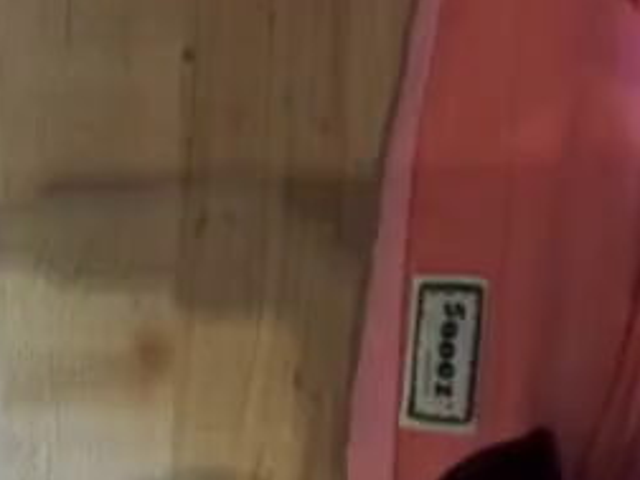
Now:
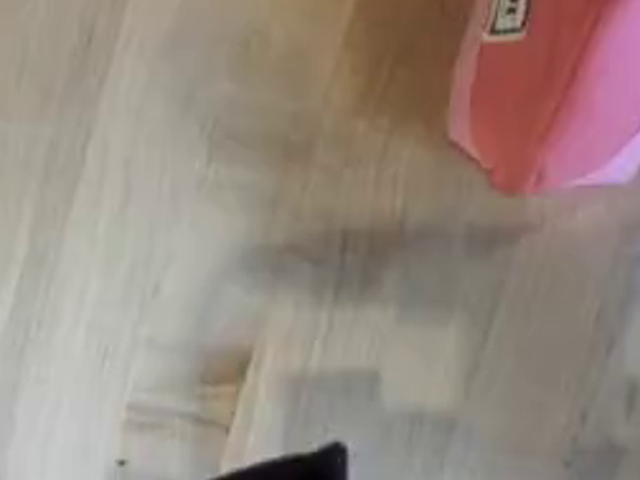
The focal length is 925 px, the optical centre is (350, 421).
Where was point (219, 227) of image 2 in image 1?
out of view
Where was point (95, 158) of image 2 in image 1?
out of view
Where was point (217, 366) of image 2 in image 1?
out of view
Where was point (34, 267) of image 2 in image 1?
out of view
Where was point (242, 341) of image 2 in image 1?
out of view
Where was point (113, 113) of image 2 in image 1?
out of view
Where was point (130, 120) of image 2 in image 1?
out of view
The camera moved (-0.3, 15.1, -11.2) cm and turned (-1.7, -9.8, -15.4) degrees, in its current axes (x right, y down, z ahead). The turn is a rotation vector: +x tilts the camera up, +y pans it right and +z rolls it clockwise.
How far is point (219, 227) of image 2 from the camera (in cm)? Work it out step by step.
Same point in image 1: out of view, so can't triangulate
Estimated depth ≈ 38.8 cm
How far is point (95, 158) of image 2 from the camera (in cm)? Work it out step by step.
Same point in image 1: out of view, so can't triangulate
Estimated depth ≈ 39.1 cm
